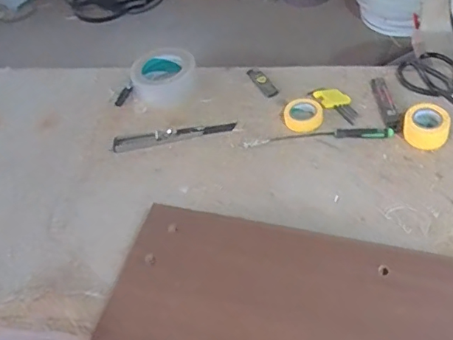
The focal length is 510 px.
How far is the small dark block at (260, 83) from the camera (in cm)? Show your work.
Edges: (251, 69), (274, 96)
Actual size parallel to the image plane ≈ 6.3 cm
Apparent size = √((274 - 251)² + (96 - 69)²) = 35 px
Distance from the camera = focal length × actual size / apparent size = 510 × 6.3 / 35 = 91.8 cm
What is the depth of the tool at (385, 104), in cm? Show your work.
Edges: (373, 78), (397, 131)
Actual size parallel to the image plane ≈ 9.5 cm
Apparent size = √((397 - 373)² + (131 - 78)²) = 58 px
Distance from the camera = focal length × actual size / apparent size = 510 × 9.5 / 58 = 83.5 cm
